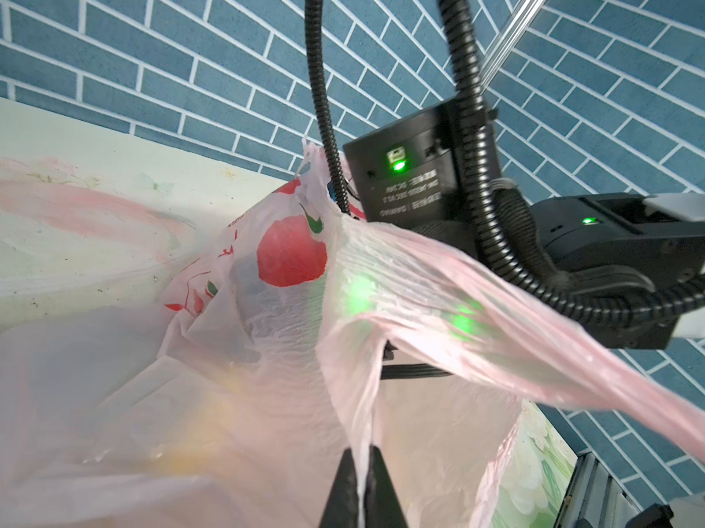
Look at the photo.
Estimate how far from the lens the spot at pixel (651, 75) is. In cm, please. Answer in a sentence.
Measured from the camera, the spot at pixel (651, 75) is 52.9 centimetres away.

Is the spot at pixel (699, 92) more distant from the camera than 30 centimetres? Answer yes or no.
yes

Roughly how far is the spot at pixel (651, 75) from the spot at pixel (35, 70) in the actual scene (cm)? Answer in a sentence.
The actual distance between the spot at pixel (651, 75) and the spot at pixel (35, 70) is close to 94.1 centimetres.

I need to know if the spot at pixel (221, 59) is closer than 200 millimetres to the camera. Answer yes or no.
no

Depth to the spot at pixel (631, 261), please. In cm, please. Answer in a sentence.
In camera coordinates, the spot at pixel (631, 261) has a depth of 11.5 centimetres.

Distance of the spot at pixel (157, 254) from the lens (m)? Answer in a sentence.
The camera sees the spot at pixel (157, 254) at a depth of 0.334 metres.

